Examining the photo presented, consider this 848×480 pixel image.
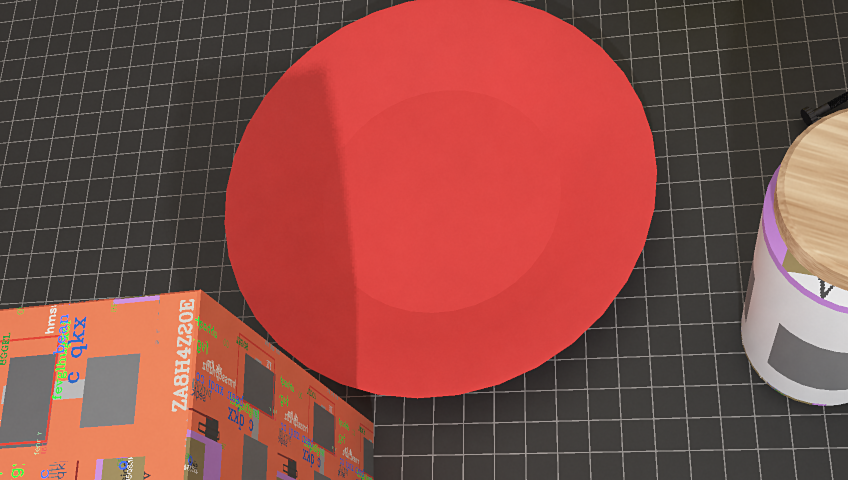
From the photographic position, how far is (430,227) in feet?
1.609

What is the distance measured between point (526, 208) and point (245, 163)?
0.143 m

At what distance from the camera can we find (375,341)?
466 millimetres

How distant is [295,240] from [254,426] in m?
0.184

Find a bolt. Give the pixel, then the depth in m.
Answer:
(821,110), 0.465 m

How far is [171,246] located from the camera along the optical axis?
52.4cm

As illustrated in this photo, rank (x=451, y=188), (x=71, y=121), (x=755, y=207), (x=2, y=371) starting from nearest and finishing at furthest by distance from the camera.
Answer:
(x=2, y=371) → (x=755, y=207) → (x=451, y=188) → (x=71, y=121)

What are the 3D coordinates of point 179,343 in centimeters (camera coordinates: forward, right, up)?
(28.9, -7.0, -3.0)

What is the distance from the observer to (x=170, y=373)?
0.287m

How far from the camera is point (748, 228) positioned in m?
0.459

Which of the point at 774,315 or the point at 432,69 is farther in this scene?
the point at 432,69

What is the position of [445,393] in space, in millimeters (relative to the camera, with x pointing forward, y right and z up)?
(439, 9, -66)

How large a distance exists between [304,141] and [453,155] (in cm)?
7.7

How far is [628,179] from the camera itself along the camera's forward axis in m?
0.462

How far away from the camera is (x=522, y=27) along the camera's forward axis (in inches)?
19.85

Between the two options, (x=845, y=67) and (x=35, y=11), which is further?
(x=35, y=11)

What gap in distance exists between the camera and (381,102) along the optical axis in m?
0.522

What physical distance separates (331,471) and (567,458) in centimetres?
10.7
